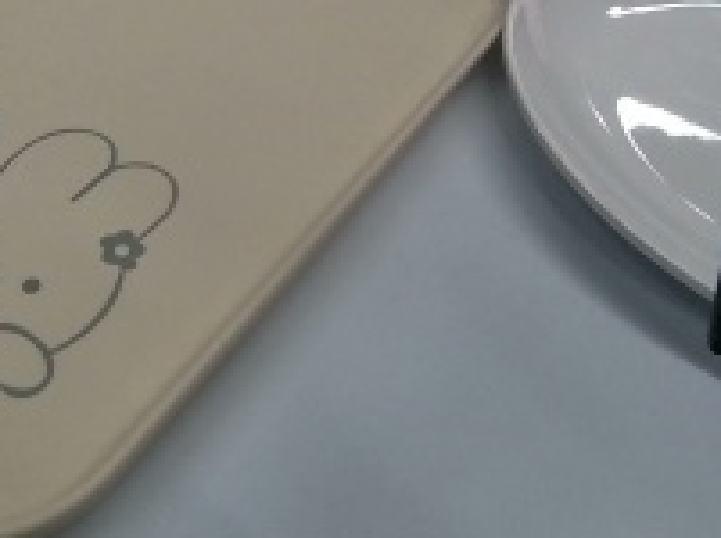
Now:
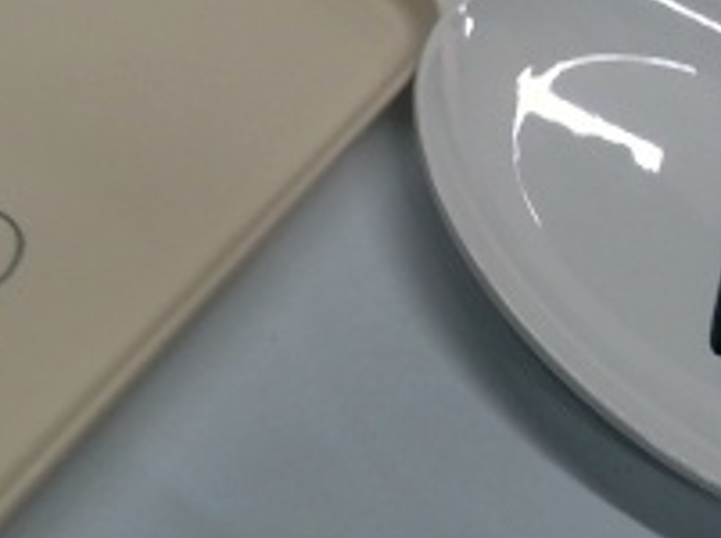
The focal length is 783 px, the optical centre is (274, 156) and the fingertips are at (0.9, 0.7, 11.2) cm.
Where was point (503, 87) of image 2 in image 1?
[588, 36]
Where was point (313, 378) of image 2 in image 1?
[433, 286]
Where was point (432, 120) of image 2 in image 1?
[522, 65]
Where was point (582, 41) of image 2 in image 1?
out of view
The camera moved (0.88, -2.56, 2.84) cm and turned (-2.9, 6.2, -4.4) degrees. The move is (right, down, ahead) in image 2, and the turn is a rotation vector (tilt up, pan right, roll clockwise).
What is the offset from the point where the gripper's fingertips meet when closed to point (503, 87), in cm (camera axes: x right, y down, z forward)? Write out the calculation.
Match in image 1: (588, 36)
Lens distortion: small
With the camera's turn undone = (588, 36) rotated by (2.9, -6.2, 4.4) degrees = (505, 21)
Disparity in y = 21 - 87 = -66 px
Pixels from centre = 21 - 156 = -135 px
Depth = (focal length * move down - pixels from centre * move ahead) / disparity = (783 * (-2.56) - (-135) * 2.84) / (-66) = (-2004.48 - (-383.4)) / (-66) = -1621.08 / (-66) = 24.6 cm
Right of the camera = (x - centre x) * depth / focal length = (503 - 274) * 24.6 / 783 = 7.2 cm
Down from the camera = (y - centre y) * depth / focal length = (87 - 156) * 24.6 / 783 = -2.2 cm
Offset = (right, down, depth) - fingertips = (7.2, -2.2, 24.6) - (0.9, 0.7, 11.2) = (6.3, -2.9, 13.4) cm
If I closed now, would that point be between the fingertips? no
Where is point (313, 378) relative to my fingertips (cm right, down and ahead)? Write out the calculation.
Match in image 1: (433, 286)
Lens distortion: small
With the camera's turn undone = (433, 286) rotated by (2.9, -6.2, 4.4) degrees = (337, 252)
Disparity in y = 252 - 378 = -126 px
Pixels from centre = 252 - 156 = 96 px
Depth = (focal length * move down - pixels from centre * move ahead) / disparity = (783 * (-2.56) - 96 * 2.84) / (-126) = (-2004.48 - 272.64) / (-126) = -2277.12 / (-126) = 18.1 cm
Right of the camera = (x - centre x) * depth / focal length = (313 - 274) * 18.1 / 783 = 0.9 cm
Down from the camera = (y - centre y) * depth / focal length = (378 - 156) * 18.1 / 783 = 5.1 cm
Offset = (right, down, depth) - fingertips = (0.9, 5.1, 18.1) - (0.9, 0.7, 11.2) = (0.0, 4.4, 6.9) cm
If I closed now, would that point be between the fingertips? no
